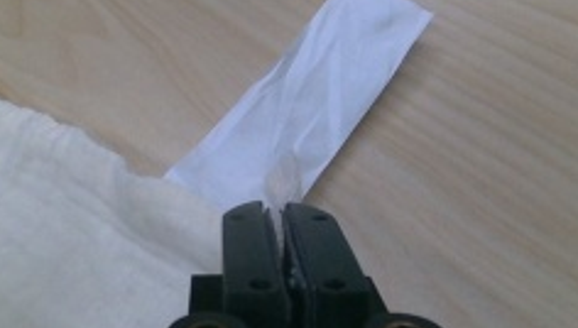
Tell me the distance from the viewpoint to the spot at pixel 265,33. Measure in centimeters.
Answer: about 18.3 centimeters
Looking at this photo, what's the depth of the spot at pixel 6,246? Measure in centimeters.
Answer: about 14.0 centimeters
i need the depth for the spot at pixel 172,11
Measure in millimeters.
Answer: about 194 millimeters
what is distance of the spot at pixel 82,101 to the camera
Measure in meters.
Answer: about 0.171 meters
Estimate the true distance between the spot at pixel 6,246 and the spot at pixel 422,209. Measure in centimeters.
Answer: about 11.3 centimeters
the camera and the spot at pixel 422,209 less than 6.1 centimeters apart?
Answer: no
